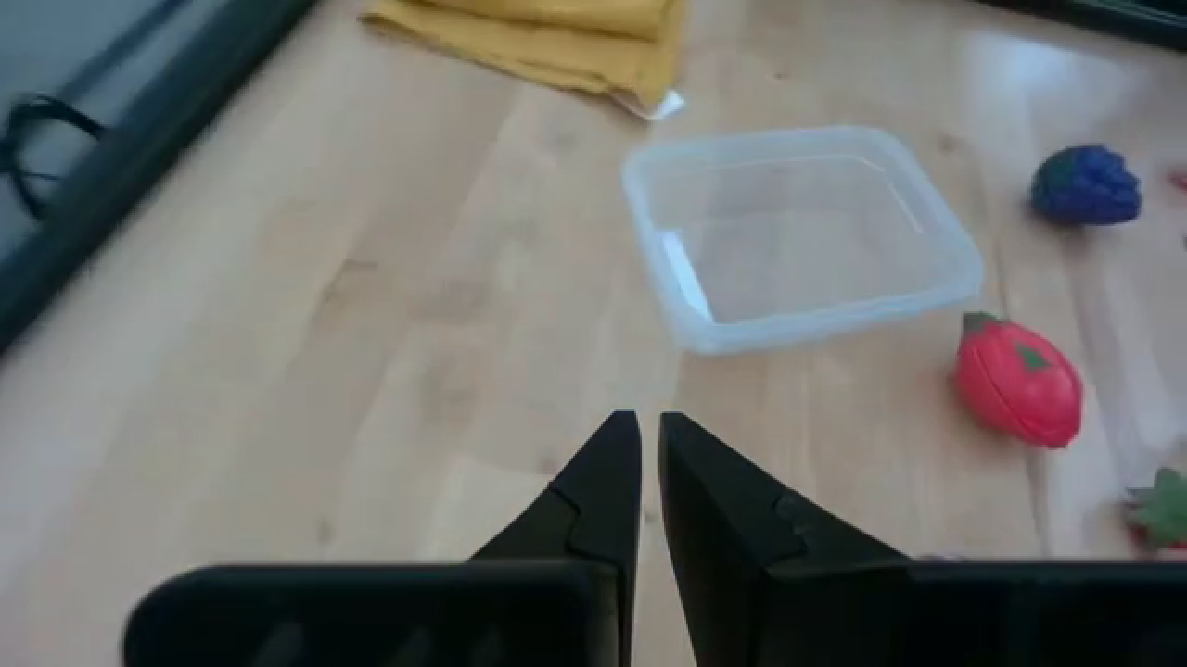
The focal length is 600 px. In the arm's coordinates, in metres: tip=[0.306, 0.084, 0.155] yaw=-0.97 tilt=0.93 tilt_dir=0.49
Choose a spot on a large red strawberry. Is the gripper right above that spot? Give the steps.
Large red strawberry: pixel (1021, 388)
Going straight down, the gripper lands at: (566, 606)
Offset right in the image ≈ 0.215 m
Offset up in the image ≈ 0.094 m
Image right, in the arm's axes = (cos(yaw), sin(yaw)) = (cos(-0.97), sin(-0.97)) = (0.565, -0.825)
Image up, in the arm's axes = (-sin(yaw), cos(yaw)) = (0.825, 0.565)
Move = offset right × image right + offset up × image up = 0.215 × (0.565, -0.825) + 0.094 × (0.825, 0.565) = (0.199, -0.124) m
Target = tip + move = (0.306, 0.084) + (0.199, -0.124) = (0.505, -0.040) m
Distance to move = √(0.199² + (-0.124)²) = 0.234 m
Lined up (within 0.02 m)? 0.234 ≥ 0.02, so no
